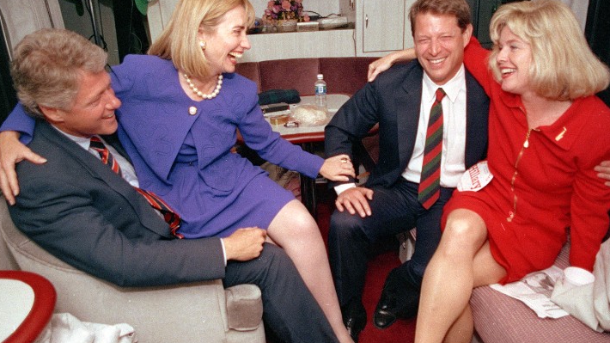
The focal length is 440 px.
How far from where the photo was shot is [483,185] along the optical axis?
196 cm

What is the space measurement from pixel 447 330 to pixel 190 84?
1515mm

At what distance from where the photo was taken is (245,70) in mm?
5170

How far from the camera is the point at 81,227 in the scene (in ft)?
4.78

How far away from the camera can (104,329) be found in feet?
4.63

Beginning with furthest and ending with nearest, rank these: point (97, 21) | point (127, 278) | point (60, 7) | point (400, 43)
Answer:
point (400, 43) > point (97, 21) > point (60, 7) > point (127, 278)

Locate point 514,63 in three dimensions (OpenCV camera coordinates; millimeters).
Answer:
(827, -427, 1703)

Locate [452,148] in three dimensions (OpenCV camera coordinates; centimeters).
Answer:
(75, -12, 219)

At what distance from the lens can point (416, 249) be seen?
2.14 meters

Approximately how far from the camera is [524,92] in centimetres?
177

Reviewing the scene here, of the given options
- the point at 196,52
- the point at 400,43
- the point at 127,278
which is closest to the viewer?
the point at 127,278

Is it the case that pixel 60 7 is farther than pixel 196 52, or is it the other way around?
pixel 60 7

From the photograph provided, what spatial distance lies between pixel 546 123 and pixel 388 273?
136 centimetres

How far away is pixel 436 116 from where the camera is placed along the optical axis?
84.6 inches

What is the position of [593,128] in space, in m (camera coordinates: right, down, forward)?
(1.06, -0.16, 1.58)

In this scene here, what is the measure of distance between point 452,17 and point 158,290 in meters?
1.72

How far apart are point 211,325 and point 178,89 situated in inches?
40.6

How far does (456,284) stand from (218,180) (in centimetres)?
113

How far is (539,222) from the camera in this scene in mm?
1753

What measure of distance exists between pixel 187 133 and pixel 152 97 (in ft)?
0.73

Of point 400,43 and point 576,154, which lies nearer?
point 576,154

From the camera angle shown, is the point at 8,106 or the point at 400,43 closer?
the point at 8,106

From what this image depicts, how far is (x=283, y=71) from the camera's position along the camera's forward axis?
5.12m
